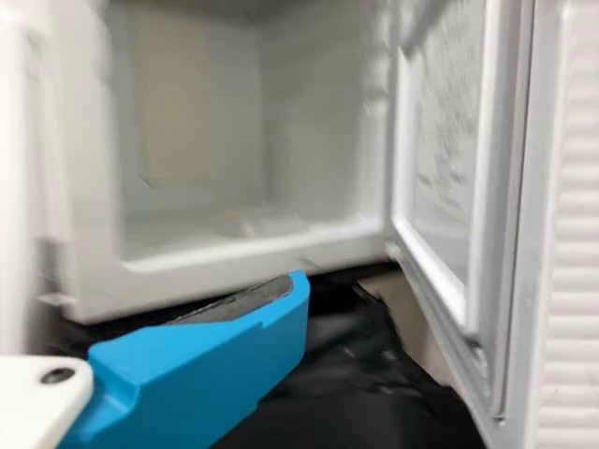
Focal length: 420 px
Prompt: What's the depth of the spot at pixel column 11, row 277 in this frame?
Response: 25.3 centimeters

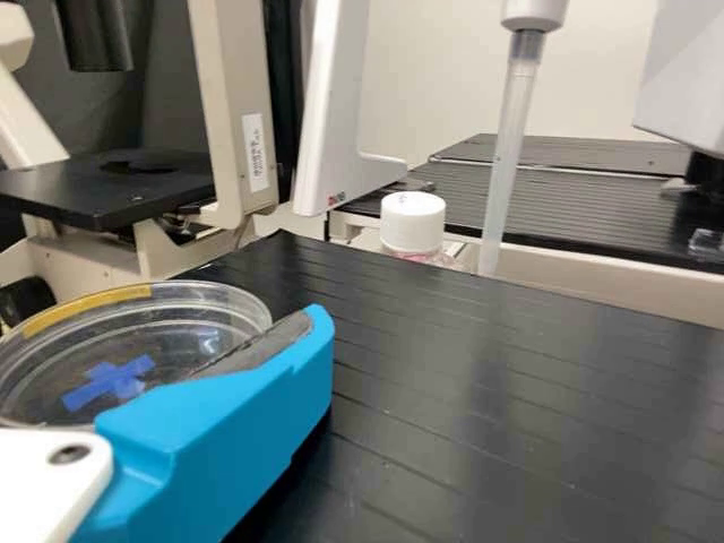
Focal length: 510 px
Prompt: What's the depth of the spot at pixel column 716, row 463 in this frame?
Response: 12.8 centimeters

